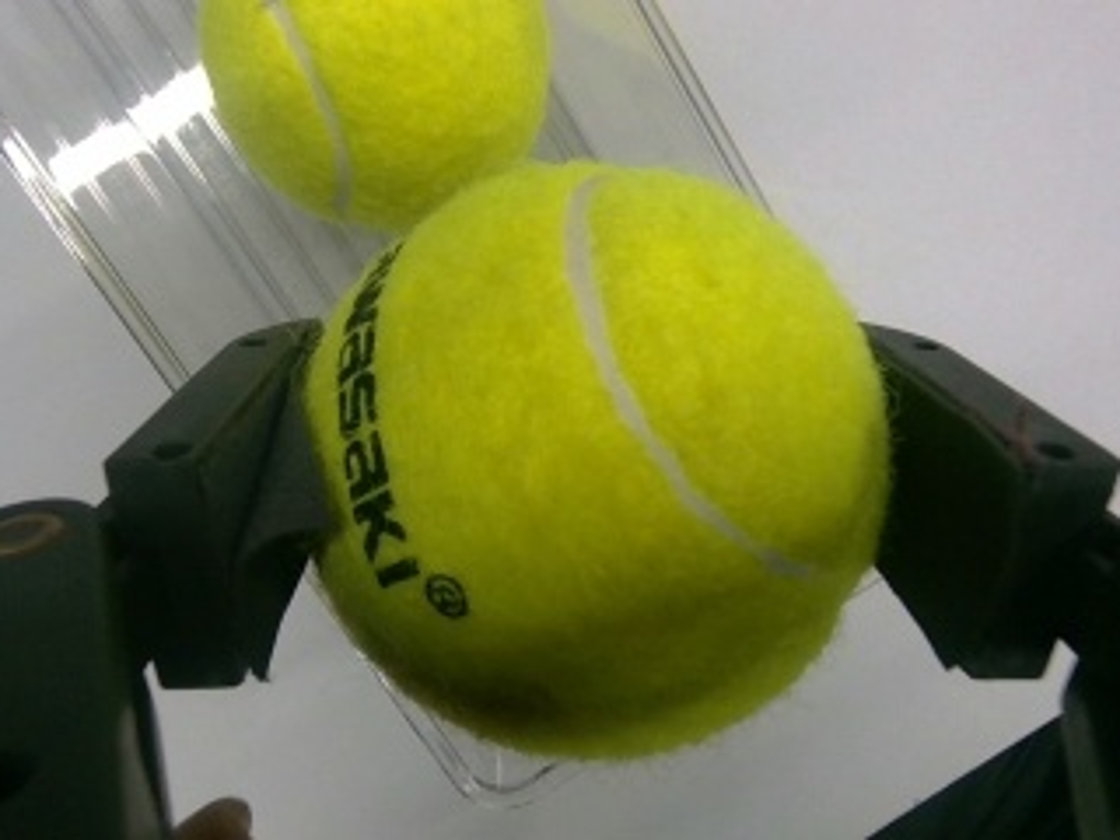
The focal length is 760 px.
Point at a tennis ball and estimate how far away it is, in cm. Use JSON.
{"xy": [379, 96], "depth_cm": 12.7}
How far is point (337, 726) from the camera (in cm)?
20.9
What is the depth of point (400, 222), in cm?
14.9
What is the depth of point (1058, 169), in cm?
20.6
